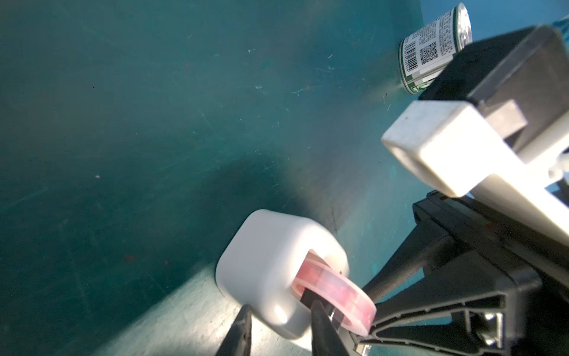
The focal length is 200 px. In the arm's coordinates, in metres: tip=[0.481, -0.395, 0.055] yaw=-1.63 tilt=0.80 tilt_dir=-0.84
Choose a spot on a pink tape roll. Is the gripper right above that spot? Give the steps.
Pink tape roll: at (335, 293)
Spot straight below the gripper: (282, 295)
Offset right in the picture ≈ 0.019 m
Offset up in the picture ≈ 0.002 m
Picture right, in the arm's axes = (cos(yaw), sin(yaw)) = (cos(-1.63), sin(-1.63)) = (-0.059, -0.998)
Picture up, in the arm's axes = (-sin(yaw), cos(yaw)) = (0.998, -0.059)
Move = offset right · picture right + offset up · picture up = 0.019 · (-0.059, -0.998) + 0.002 · (0.998, -0.059) = (0.001, -0.019) m
New position = tip + move = (0.481, -0.395) + (0.001, -0.019) = (0.482, -0.414) m
Distance to move = √(0.001² + (-0.019)²) = 0.019 m
Lined up (within 0.02 m)? 0.019 < 0.02, so yes
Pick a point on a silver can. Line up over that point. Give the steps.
Silver can: at (434, 52)
Spot straight below the gripper: (282, 295)
Offset right in the picture ≈ 0.217 m
Offset up in the picture ≈ 0.203 m
Picture right, in the arm's axes = (cos(yaw), sin(yaw)) = (cos(-1.63), sin(-1.63)) = (-0.059, -0.998)
Picture up, in the arm's axes = (-sin(yaw), cos(yaw)) = (0.998, -0.059)
Move = offset right · picture right + offset up · picture up = 0.217 · (-0.059, -0.998) + 0.203 · (0.998, -0.059) = (0.190, -0.229) m
New position = tip + move = (0.481, -0.395) + (0.190, -0.229) = (0.671, -0.624) m
Distance to move = √(0.190² + (-0.229)²) = 0.298 m
Lined up to begin with (within 0.02 m)? 0.298 ≥ 0.02, so no
